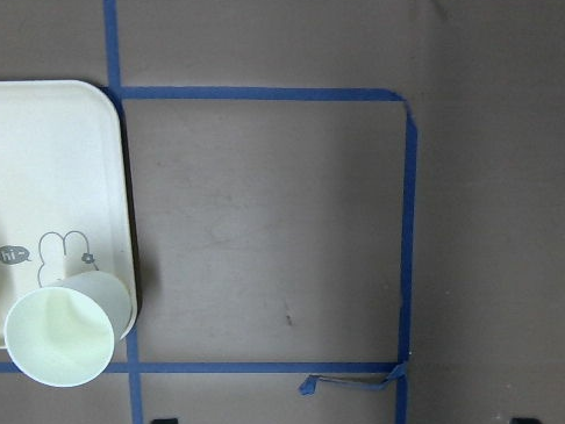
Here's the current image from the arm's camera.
camera to the spot at pixel [402, 308] distance pls
Answer:
Looks like 46.5 cm.
What's the depth to the spot at pixel [387, 95]?
Answer:
Its depth is about 43.6 cm.
In this picture, how far from the camera is the spot at pixel [343, 242]?
Answer:
It's 45.7 cm away.
Find the distance between the spot at pixel [447, 103] and the camera.
Answer:
The depth is 43.6 cm.
Looking at this photo, what's the depth of the spot at pixel [120, 164]?
Answer:
Looks like 44.7 cm.
What's the distance to the spot at pixel [23, 69] from the camera position?
Answer:
It's about 44.0 cm away.
